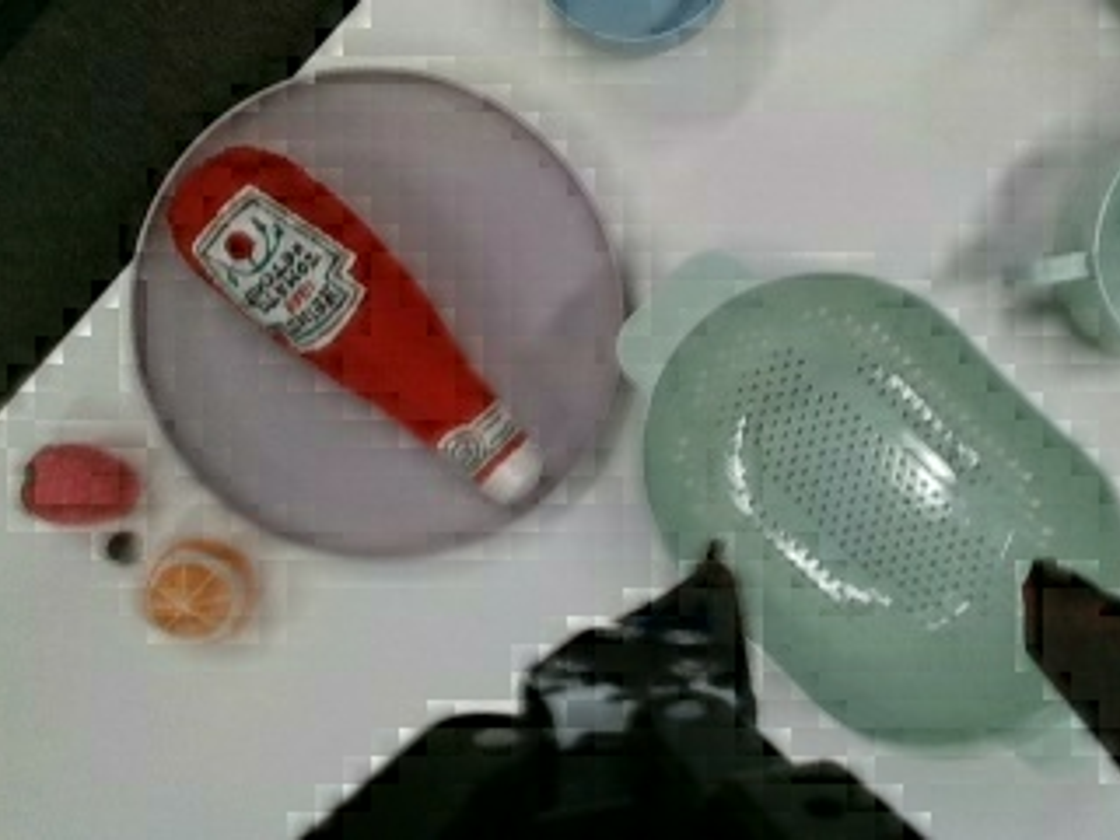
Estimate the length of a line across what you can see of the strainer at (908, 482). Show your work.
Actual size ≈ 17.0 cm
Edges: (760, 635), (1007, 381)
Size in the image = √((1007 − 760)² + (635 − 381)²) = 354 px
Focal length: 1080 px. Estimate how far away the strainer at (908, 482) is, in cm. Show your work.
Depth = focal length × actual size ÷ size in the image = 1080 × 17.0 ÷ 354 = 51.9 cm
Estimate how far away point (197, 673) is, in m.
0.57
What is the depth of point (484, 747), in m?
0.10
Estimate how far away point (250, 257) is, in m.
0.51
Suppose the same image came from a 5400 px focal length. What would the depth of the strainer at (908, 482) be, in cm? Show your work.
Depth = focal length × actual size ÷ size in the image = 5400 × 17.0 ÷ 354 = 259.3 cm
